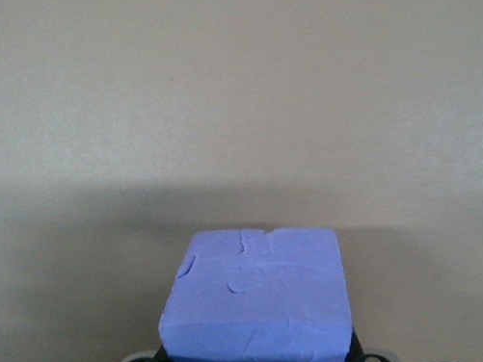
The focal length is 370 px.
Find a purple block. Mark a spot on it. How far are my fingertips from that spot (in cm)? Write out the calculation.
Where the fingertips would meet: at (267, 325), depth ≈ 16.4 cm
Purple block: at (255, 325), depth ≈ 10.7 cm
Ahead = object depth - fingertip depth = 10.7 - 16.4 = -5.7 cm
Right of the fingertips ≈ 0.1 cm
Down from the fingertips ≈ -2.1 cm
Straight-line distance = √(ahead² + right² + down²) = √((-5.7)² + 0.1² + (-2.1)²) = 6.1 cm
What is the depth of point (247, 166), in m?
0.226
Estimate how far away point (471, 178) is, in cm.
20.8
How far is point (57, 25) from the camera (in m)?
0.240
